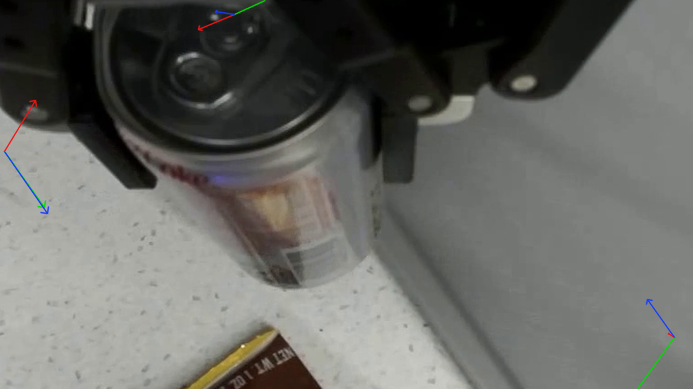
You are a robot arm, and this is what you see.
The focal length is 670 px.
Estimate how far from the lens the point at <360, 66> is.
Approx. 10.7 cm
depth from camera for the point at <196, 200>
Approx. 14.1 cm
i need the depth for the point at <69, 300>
Approx. 26.3 cm
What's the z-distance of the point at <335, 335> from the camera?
Approx. 26.3 cm
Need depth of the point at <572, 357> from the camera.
Approx. 26.3 cm
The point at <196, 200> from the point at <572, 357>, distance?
Approx. 18.5 cm
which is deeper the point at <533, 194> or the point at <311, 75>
The point at <533, 194>
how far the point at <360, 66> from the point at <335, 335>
Approx. 17.4 cm
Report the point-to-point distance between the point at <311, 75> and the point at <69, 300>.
Approx. 18.2 cm
